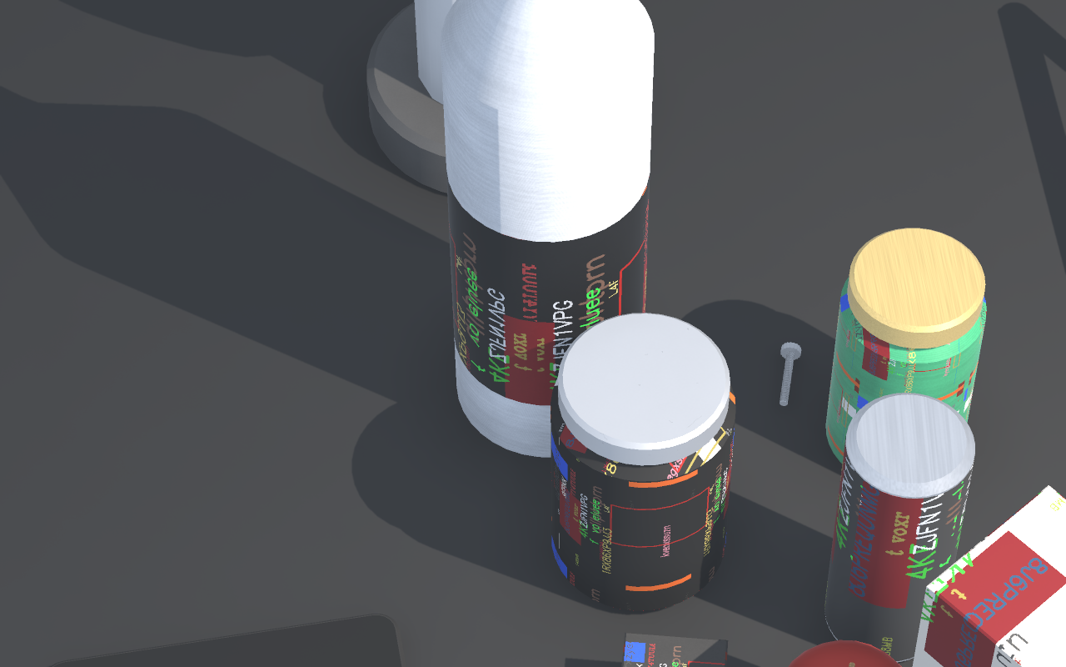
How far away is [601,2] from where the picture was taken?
1.18 metres

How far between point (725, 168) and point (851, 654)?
12.88 inches

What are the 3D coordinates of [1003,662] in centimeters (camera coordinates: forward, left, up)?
(108.1, -17.1, -12.0)

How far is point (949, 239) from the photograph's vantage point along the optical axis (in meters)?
1.30

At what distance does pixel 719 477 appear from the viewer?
4.150ft

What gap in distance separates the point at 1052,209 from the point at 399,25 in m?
0.34

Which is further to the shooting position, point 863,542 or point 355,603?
point 355,603

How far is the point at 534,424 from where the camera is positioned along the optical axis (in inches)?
53.40

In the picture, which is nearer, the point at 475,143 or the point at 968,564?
the point at 968,564

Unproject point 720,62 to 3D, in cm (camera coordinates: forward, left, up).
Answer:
(152.9, -9.7, 13.9)

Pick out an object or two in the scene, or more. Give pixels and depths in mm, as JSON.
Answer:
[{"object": "can", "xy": [896, 518], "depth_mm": 1214}, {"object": "jar", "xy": [906, 325], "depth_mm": 1271}]

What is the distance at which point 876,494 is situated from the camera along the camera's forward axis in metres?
1.21

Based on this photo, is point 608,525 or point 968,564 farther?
point 608,525

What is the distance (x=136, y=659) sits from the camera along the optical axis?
51.16 inches

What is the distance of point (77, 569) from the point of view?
1339 millimetres

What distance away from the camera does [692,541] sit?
50.57 inches

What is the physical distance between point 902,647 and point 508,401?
21.0cm

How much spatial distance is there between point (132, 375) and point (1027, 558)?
487 millimetres
